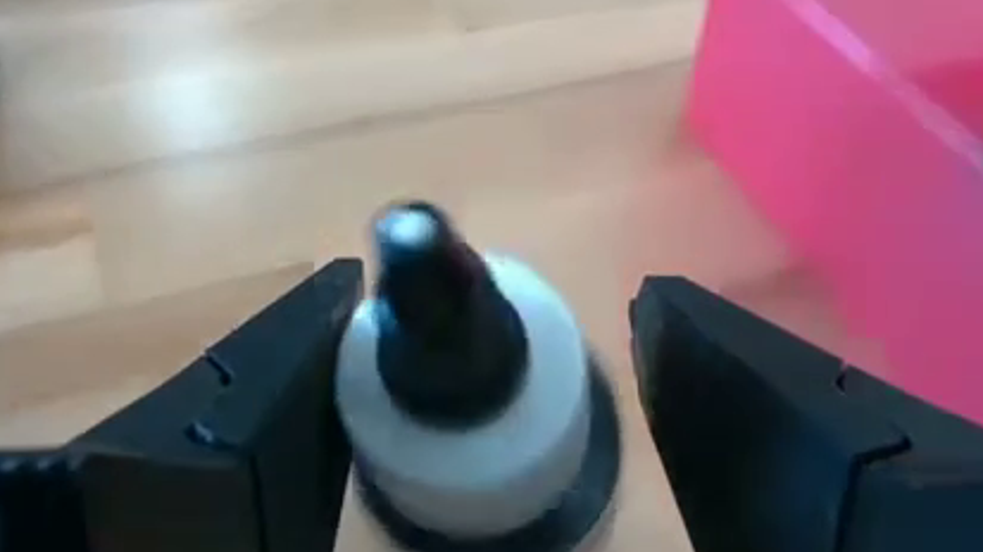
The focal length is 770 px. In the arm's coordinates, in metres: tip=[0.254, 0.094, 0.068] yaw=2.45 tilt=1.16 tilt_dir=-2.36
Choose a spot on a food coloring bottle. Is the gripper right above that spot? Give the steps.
Food coloring bottle: pixel (458, 384)
Going straight down, the gripper lands at: (405, 517)
Gap right in the picture ≈ -0.012 m (measured in the arm's xy plane; from this camera angle, the point appears right of the landing spot)
Gap up in the picture ≈ -0.027 m (measured in the arm's xy plane; from this camera angle, the point appears above the landing spot)
Picture right, in the arm's axes = (cos(yaw), sin(yaw)) = (cos(2.45), sin(2.45)) = (-0.770, 0.638)
Picture up, in the arm's axes = (-sin(yaw), cos(yaw)) = (-0.638, -0.770)
Move = gap right × picture right + gap up × picture up = -0.012 × (-0.770, 0.638) + (-0.027) × (-0.638, -0.770) = (0.026, 0.013) m
Goal = tip + move = (0.254, 0.094) + (0.026, 0.013) = (0.280, 0.107) m
Length of the move = √(0.026² + 0.013²) = 0.029 m
Lined up (within 0.02 m)? 0.029 ≥ 0.02, so no
